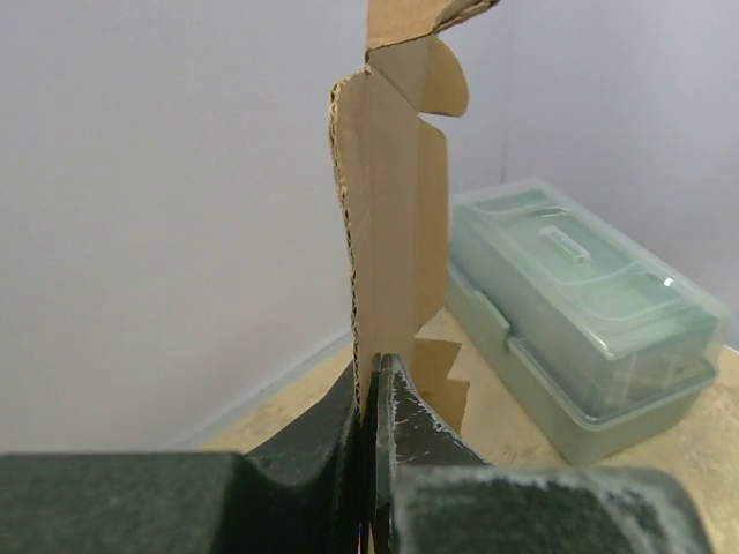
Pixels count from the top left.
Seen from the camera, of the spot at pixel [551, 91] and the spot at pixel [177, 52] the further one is the spot at pixel [551, 91].
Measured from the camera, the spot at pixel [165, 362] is 67 cm away.
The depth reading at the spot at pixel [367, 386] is 12 cm.
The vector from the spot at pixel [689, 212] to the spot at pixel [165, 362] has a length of 83 cm.
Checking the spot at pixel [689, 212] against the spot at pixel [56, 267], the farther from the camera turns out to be the spot at pixel [689, 212].
